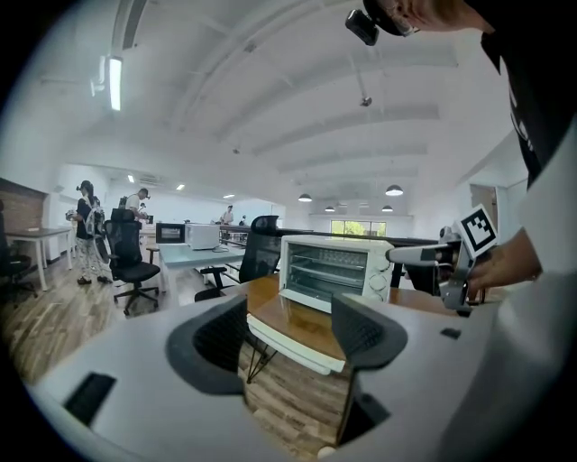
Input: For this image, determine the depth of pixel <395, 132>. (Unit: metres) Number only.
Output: 2.42
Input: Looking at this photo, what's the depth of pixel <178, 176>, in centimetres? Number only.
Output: 279
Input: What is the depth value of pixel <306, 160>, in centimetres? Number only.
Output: 455
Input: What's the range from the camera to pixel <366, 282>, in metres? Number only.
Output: 0.38
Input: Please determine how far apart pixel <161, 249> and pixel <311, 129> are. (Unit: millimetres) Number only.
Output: 3881
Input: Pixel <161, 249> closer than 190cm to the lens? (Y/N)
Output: Y
